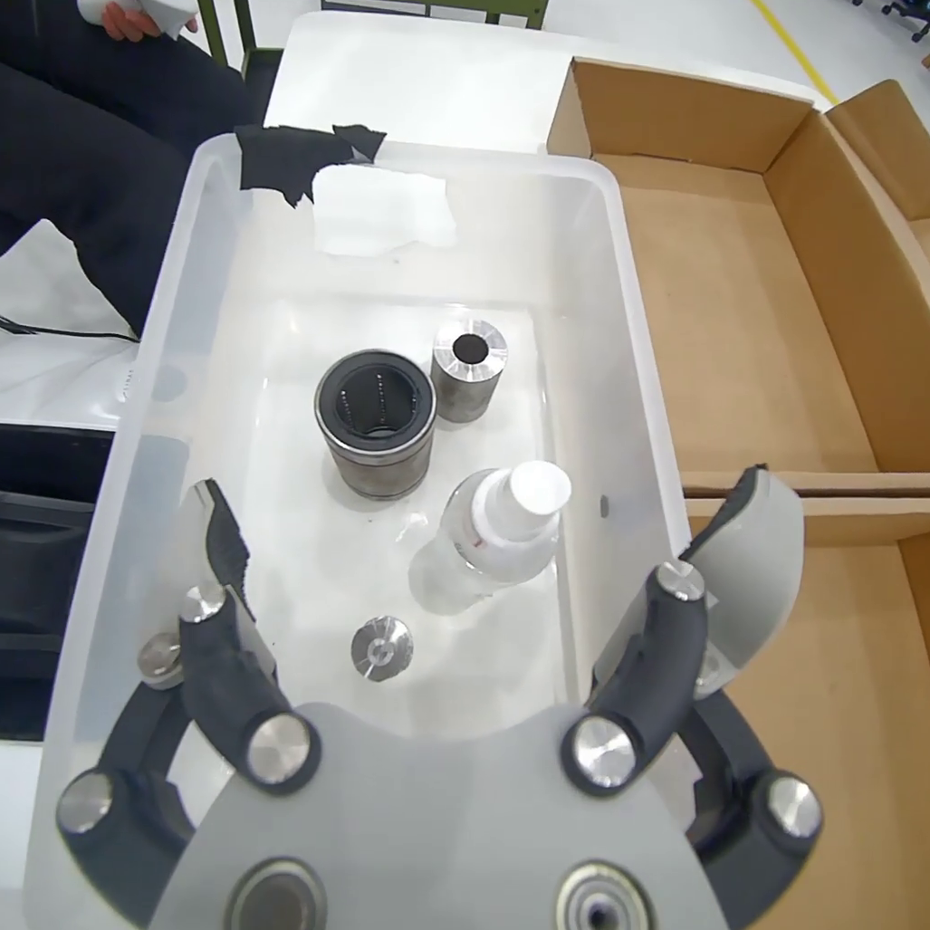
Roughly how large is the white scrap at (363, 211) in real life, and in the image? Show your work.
Real size ~ 7.1 cm
Edge pixels: (313, 211), (450, 211)
Apparent size = 450 - 313 = 137 px
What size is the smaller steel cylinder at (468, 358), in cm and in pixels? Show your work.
Real size ~ 6.0 cm
Edge pixels: (458, 423), (475, 319)
Apparent size = sqrt((475 - 458)**2 + (423 - 319)**2) = 105 px
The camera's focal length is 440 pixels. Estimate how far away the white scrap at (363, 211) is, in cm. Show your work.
Depth = focal length * real size / apparent size = 440 * 7.1 / 137 = 22.8 cm
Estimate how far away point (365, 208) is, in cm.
22.0
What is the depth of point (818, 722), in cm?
21.7
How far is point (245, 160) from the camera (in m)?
0.20
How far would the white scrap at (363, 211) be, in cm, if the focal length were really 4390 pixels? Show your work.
Depth = focal length * real size / apparent size = 4390 * 7.1 / 137 = 227.5 cm
